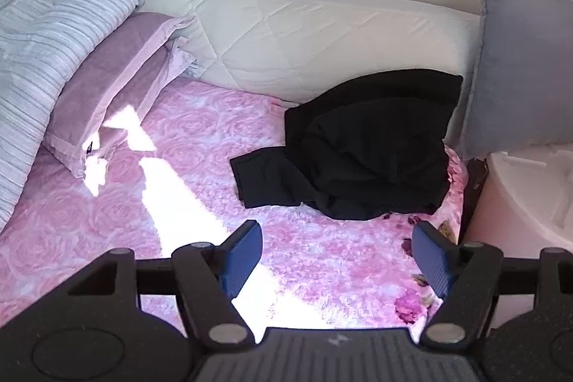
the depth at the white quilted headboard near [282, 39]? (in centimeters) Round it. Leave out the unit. 85
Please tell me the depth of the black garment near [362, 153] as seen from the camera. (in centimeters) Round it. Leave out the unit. 66
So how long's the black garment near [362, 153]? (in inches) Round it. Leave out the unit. 17
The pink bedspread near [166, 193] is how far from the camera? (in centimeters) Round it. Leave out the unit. 69
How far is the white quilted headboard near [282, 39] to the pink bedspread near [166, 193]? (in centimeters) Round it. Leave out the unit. 44
